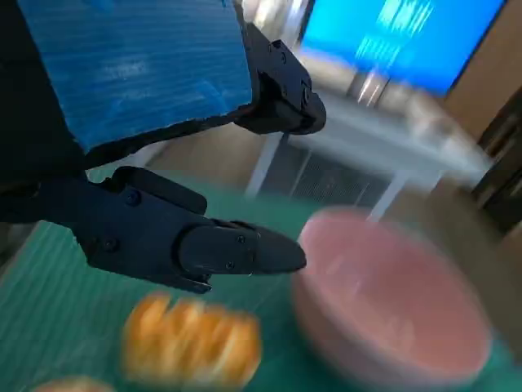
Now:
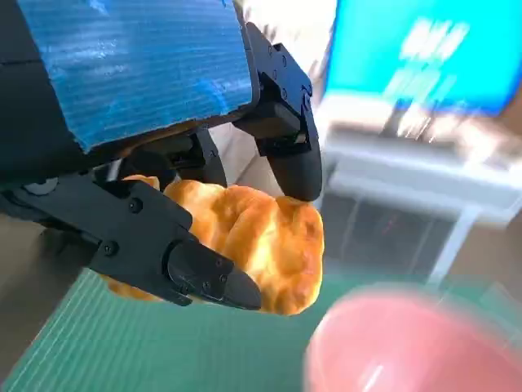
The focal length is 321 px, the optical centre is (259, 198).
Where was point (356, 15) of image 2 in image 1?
out of view
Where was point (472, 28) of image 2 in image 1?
out of view
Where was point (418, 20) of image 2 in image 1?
out of view
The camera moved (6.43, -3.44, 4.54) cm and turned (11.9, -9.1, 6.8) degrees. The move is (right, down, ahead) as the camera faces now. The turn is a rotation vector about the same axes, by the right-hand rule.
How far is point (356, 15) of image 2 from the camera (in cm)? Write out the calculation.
In image 1: out of view, so can't triangulate
Depth ≈ 92.4 cm
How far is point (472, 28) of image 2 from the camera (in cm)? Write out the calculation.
In image 1: out of view, so can't triangulate
Depth ≈ 91.8 cm
